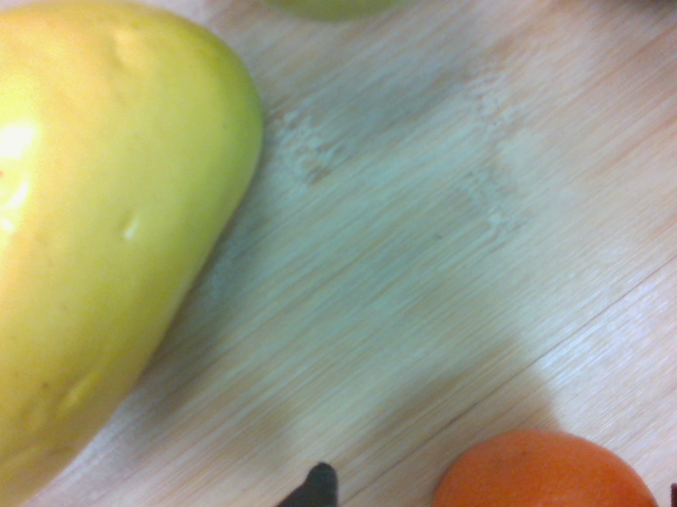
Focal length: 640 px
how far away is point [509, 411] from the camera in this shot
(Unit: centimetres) roughly 15.6 centimetres
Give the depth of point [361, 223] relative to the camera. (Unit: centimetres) roughly 15.0 centimetres
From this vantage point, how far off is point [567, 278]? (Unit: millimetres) roughly 156 millimetres
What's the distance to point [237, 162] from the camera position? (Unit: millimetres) roughly 123 millimetres
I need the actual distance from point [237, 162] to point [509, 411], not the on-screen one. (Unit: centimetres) roughly 8.9 centimetres
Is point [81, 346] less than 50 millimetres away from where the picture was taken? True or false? false
